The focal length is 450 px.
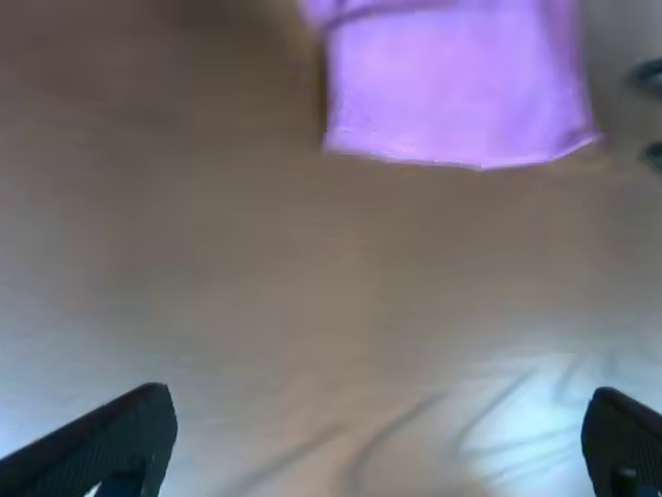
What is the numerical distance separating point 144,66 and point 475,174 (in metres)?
0.239

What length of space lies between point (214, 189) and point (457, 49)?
0.666 feet

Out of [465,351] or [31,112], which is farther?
[465,351]

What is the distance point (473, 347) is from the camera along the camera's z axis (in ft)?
1.142

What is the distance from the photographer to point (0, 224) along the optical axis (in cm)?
21.0

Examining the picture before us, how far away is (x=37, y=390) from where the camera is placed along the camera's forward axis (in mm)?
216

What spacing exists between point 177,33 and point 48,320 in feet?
0.514

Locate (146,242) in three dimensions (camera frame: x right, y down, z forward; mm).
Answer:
(-93, -3, 238)

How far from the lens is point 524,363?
37.8 cm

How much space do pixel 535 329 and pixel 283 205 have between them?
25.9cm

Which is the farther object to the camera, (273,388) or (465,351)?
(465,351)

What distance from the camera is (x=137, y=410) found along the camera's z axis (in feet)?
0.285

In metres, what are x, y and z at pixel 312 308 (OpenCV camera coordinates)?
(-0.011, 0.037, 0.281)

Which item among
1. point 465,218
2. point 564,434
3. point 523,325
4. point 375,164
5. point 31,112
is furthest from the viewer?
point 564,434

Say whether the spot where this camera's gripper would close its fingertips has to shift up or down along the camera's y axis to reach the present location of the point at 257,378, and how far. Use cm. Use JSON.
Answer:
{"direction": "down", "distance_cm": 4.2}

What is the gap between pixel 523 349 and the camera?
37.7cm

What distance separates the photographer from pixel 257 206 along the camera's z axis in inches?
10.41

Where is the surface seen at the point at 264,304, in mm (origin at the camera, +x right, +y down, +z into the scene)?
(-38, 33, 267)

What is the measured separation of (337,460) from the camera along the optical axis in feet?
0.950

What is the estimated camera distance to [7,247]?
211 mm

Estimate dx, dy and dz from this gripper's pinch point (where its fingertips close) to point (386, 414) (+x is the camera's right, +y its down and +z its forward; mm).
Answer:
(31, 81, 213)

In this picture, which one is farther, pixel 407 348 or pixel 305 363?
pixel 407 348

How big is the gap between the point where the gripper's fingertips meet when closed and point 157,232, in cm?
17.9

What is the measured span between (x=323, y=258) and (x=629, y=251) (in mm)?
377

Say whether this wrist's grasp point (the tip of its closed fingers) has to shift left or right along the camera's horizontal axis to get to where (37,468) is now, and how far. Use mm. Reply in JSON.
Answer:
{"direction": "left", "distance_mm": 48}

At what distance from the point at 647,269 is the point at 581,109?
0.708 feet

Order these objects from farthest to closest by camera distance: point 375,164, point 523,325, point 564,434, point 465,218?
1. point 564,434
2. point 523,325
3. point 465,218
4. point 375,164
